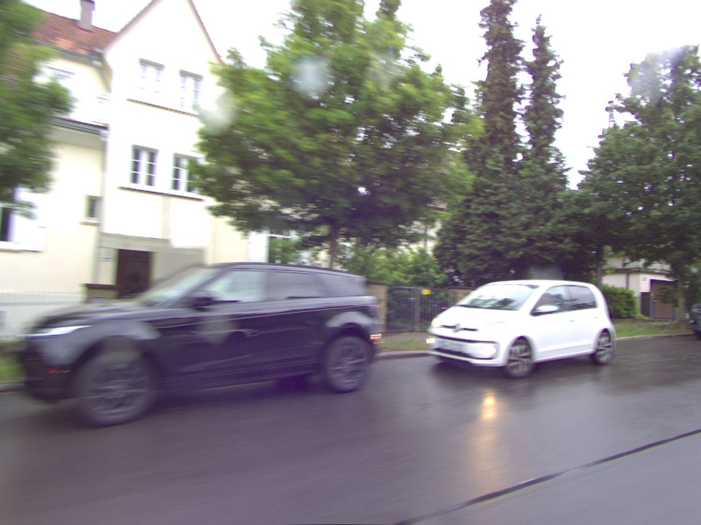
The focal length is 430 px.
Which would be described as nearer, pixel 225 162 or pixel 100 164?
pixel 225 162

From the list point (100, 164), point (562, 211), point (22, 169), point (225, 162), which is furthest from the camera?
point (562, 211)

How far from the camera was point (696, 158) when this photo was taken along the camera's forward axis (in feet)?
47.6

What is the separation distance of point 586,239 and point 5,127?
17993mm

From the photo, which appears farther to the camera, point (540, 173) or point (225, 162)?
point (540, 173)

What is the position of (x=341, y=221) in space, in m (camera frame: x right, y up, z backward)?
(-0.18, 0.83, -9.06)

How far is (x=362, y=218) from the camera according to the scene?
10158 mm

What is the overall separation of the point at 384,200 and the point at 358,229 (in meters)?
0.85

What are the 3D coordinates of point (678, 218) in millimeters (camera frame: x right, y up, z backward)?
(9359, 1223, -12568)

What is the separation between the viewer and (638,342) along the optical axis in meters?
9.91

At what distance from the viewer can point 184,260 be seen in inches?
528

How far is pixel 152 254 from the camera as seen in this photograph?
12.2m

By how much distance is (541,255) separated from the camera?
15.9 metres

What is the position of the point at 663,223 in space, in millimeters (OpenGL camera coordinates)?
(9125, 1092, -12840)

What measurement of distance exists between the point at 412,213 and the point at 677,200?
955 cm

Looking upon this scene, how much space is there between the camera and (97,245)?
424 inches

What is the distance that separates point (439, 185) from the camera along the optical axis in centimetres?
932

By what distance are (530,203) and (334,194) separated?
10.1 metres

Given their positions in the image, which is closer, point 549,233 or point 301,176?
point 301,176

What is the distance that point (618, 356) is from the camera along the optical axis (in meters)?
8.11

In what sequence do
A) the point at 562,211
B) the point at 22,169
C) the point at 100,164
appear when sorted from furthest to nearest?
the point at 562,211 > the point at 100,164 > the point at 22,169

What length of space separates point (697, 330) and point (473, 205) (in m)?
7.42

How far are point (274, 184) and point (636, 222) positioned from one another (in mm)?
10922
